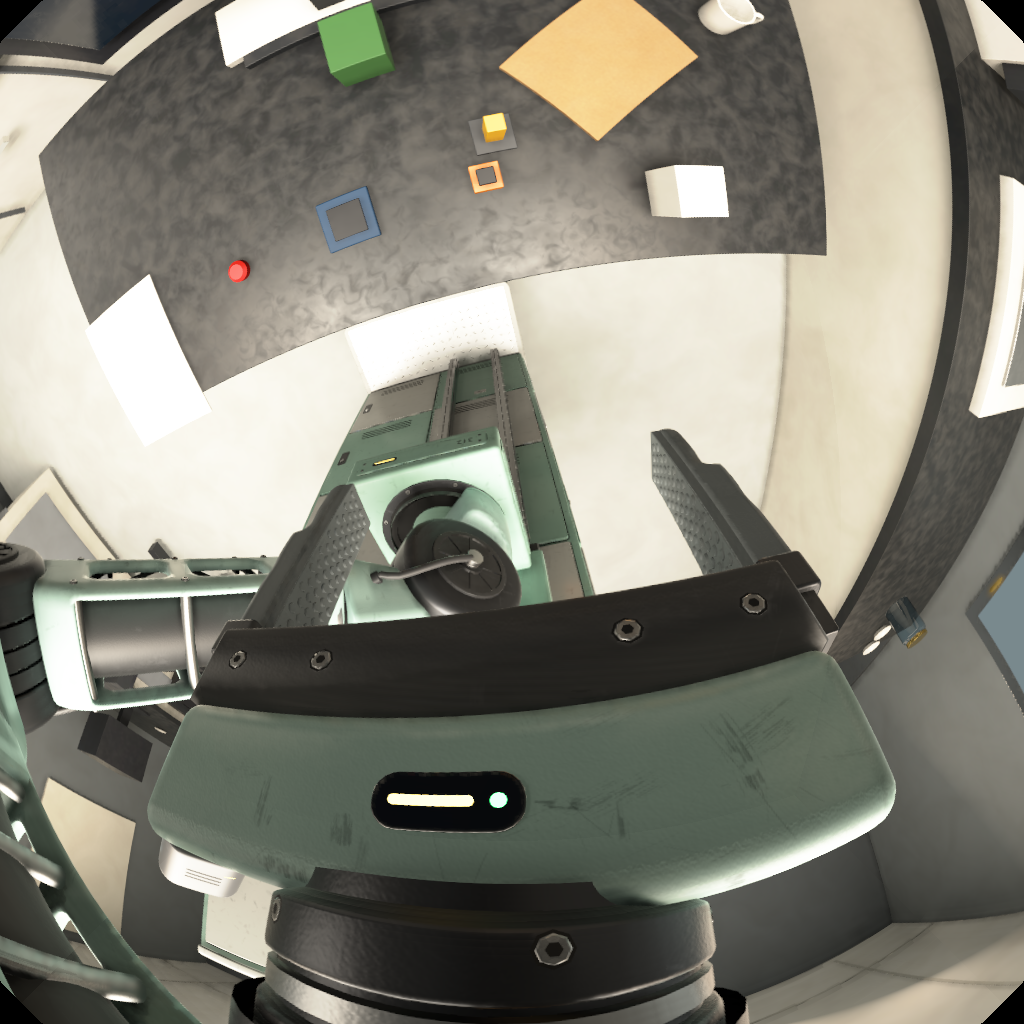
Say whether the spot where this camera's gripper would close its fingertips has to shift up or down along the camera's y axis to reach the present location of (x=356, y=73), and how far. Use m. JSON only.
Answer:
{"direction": "up", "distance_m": 0.688}

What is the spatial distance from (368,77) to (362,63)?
0.238ft

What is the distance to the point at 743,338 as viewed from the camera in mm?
1502

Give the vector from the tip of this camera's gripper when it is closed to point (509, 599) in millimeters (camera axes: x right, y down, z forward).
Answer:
(2, 88, 206)

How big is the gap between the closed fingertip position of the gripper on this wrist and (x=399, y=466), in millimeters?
293

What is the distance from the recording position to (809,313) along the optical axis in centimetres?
125.9

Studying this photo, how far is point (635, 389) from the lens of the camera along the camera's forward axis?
1645 mm

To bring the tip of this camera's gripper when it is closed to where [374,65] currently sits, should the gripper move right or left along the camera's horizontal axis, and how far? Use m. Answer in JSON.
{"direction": "left", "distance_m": 0.212}

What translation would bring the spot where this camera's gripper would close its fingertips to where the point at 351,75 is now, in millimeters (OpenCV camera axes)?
(-253, -687, 217)

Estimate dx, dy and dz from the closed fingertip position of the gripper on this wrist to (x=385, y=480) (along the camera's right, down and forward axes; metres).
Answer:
(-0.127, -0.021, 0.267)

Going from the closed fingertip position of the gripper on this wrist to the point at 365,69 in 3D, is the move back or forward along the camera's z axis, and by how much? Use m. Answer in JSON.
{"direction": "forward", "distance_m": 0.212}

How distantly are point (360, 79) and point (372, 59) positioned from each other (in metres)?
0.080

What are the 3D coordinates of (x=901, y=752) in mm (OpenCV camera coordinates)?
(2594, 1602, 1578)

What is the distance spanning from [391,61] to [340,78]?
0.283 ft

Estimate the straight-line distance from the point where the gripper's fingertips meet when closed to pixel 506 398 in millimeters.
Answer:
903

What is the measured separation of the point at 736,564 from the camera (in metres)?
0.083

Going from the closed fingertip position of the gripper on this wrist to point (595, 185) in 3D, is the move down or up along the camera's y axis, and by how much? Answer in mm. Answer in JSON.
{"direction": "up", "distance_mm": 563}

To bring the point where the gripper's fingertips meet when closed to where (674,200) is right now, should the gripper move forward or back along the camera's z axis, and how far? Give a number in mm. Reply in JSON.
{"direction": "forward", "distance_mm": 351}

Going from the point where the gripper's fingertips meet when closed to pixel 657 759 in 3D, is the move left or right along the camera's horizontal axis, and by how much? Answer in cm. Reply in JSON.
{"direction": "right", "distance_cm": 2.1}

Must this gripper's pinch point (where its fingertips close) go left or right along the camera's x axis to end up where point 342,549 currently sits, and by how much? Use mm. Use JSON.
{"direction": "left", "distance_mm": 54}
